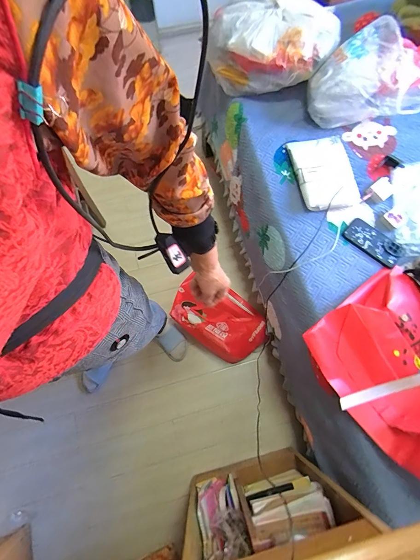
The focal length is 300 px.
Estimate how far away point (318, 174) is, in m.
0.875
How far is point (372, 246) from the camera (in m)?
0.836
